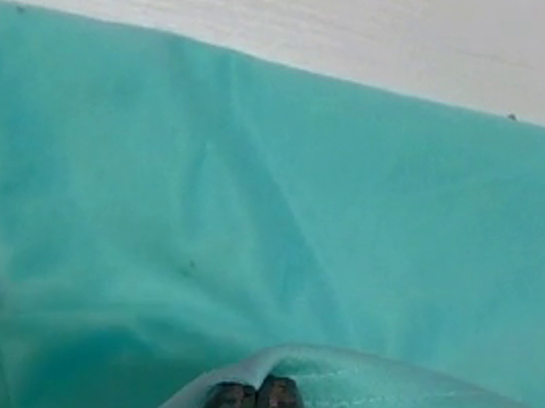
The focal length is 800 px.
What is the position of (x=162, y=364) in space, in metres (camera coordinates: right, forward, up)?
(-0.036, 0.258, -0.052)

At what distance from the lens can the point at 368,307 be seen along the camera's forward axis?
11.27 inches

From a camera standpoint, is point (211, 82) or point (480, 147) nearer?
point (211, 82)

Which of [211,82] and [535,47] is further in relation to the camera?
[535,47]

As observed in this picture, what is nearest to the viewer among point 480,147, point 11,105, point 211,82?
point 11,105

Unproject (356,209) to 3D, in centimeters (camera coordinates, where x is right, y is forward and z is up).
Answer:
(3.0, 28.7, -0.2)

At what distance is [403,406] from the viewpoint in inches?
6.47

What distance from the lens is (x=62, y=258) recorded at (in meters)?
0.252

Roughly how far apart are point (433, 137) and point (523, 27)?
0.189 ft

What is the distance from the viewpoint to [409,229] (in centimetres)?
29.3

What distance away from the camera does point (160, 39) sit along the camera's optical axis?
0.269 m

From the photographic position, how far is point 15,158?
24.7 centimetres

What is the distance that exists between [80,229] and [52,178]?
1.8cm

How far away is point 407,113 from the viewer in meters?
0.295

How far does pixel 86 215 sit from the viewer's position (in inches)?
10.07

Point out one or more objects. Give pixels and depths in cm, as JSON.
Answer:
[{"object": "teal t-shirt", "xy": [429, 237], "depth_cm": 29.5}]

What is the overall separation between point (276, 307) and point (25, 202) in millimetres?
89

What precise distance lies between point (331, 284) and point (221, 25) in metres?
0.096
